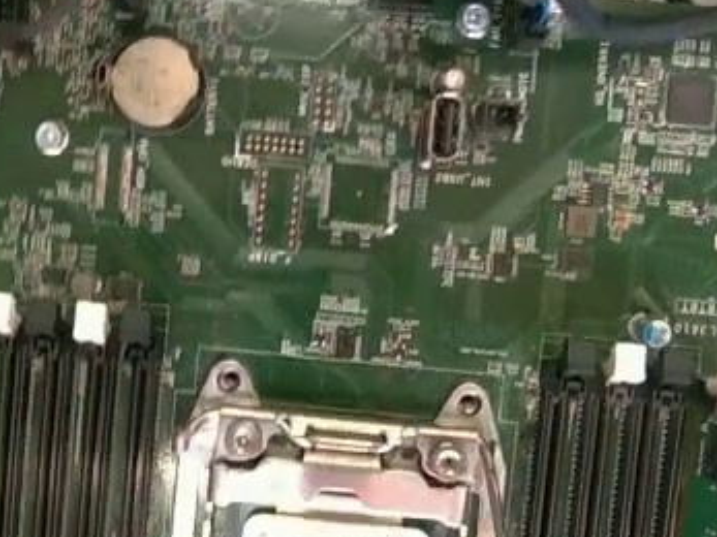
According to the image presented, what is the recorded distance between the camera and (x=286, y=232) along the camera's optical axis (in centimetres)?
18.9

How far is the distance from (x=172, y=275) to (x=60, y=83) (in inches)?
2.03

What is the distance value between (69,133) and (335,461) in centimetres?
9.7

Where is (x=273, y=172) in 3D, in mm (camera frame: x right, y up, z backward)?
(-20, 22, -188)

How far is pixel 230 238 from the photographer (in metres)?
0.188

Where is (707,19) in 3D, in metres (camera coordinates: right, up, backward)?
(0.076, 0.054, -0.183)

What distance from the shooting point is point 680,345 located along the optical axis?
7.66 inches

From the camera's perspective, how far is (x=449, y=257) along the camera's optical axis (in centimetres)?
19.1

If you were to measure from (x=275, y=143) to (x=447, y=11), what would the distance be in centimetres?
5.0

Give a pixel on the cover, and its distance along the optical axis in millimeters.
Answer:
(335,451), 185 millimeters

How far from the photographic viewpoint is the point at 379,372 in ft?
0.627

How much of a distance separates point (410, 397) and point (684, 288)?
68mm

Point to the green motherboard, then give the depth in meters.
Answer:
[344,193], 0.189 meters

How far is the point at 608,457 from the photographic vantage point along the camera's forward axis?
0.192 metres

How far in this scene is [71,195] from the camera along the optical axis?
186 millimetres

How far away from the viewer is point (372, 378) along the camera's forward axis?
0.191 meters
